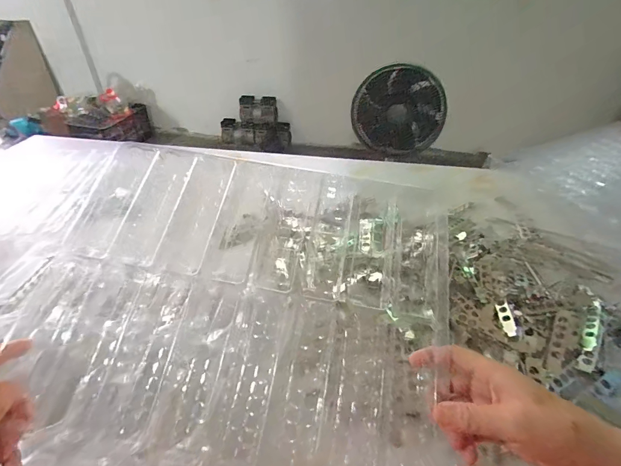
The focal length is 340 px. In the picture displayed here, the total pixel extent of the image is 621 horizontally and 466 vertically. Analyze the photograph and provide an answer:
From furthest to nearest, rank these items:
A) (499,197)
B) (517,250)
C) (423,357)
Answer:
(499,197)
(517,250)
(423,357)

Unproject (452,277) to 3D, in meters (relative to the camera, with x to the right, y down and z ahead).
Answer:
(0.260, 0.082, 0.613)

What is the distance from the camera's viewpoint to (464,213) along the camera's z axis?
0.792m

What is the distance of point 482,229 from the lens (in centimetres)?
75.7

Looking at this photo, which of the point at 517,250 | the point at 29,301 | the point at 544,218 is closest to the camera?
the point at 29,301

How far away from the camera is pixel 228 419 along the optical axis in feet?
1.091

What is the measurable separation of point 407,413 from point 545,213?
687 mm

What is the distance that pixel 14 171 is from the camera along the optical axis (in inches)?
39.96

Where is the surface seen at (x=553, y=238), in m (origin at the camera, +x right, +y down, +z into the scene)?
(0.550, 0.013, 0.757)

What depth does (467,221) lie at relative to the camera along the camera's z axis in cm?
78.1

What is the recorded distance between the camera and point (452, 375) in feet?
1.140

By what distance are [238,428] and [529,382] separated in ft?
0.901

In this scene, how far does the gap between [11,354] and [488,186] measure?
3.565 feet

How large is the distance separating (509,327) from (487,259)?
0.516 ft

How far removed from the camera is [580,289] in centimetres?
63.0

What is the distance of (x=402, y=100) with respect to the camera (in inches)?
52.29

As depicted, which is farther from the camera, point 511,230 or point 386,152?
point 386,152

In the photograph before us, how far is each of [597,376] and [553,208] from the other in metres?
0.451

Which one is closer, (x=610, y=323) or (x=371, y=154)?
(x=610, y=323)

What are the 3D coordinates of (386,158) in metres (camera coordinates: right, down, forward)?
(0.347, -0.341, 1.539)

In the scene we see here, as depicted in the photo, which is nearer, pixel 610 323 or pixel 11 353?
pixel 11 353

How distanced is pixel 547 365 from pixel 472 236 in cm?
29.9

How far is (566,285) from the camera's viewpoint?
24.98 inches
